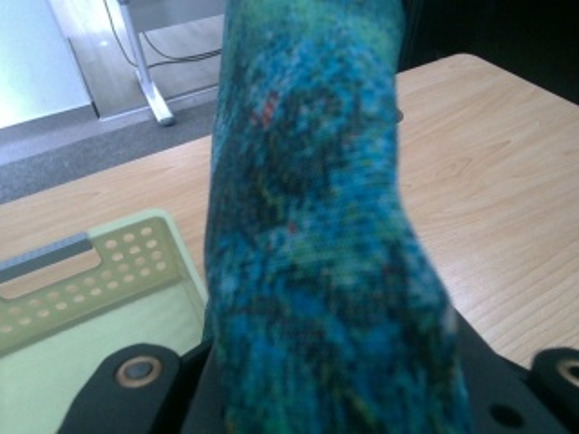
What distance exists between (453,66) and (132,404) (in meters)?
0.733

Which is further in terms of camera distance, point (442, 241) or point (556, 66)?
point (556, 66)

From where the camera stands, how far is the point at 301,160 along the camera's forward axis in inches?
2.56

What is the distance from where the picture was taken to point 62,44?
4.806 ft

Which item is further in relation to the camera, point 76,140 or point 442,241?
point 76,140

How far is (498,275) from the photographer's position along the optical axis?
379mm

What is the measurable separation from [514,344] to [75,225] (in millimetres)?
450

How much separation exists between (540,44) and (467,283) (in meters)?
1.251

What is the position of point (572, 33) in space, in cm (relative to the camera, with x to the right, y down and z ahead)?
(82.7, -53.7, 116.3)

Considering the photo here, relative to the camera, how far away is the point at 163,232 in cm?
33.6

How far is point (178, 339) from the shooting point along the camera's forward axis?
1.097ft

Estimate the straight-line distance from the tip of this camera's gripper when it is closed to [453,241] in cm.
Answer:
33.8

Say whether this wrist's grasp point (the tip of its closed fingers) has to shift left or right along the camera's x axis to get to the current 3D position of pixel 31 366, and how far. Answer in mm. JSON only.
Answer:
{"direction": "left", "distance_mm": 222}

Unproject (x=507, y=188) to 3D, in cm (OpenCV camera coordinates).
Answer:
(25.3, -3.3, 46.1)

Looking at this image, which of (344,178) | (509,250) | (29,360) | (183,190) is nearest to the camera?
(344,178)

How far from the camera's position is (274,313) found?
0.201ft

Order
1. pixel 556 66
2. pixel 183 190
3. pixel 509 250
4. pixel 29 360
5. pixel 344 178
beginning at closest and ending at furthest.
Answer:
pixel 344 178
pixel 29 360
pixel 509 250
pixel 183 190
pixel 556 66

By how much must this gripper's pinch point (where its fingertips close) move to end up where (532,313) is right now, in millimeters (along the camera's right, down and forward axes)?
(209, 78, 237)

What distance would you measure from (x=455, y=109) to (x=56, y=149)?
1.576 metres

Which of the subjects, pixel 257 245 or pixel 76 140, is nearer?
pixel 257 245

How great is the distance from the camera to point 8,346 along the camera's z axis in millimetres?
329

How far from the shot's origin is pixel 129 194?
463 mm

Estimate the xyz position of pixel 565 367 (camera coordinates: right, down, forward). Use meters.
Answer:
(0.048, 0.026, 0.070)

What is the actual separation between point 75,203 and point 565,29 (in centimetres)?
140.5

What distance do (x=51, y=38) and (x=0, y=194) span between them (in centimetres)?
61.1

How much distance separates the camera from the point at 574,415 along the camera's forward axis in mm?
62

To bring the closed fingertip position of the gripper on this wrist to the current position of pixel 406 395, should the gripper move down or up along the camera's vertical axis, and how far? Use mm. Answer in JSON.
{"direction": "down", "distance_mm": 17}
